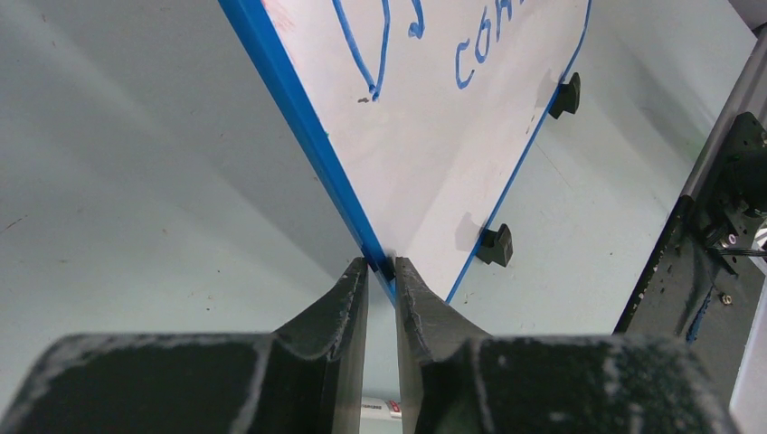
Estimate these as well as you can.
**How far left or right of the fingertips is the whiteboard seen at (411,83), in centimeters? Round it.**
It comes to 1 centimetre to the right.

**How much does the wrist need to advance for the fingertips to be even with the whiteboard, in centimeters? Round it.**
About 3 centimetres.

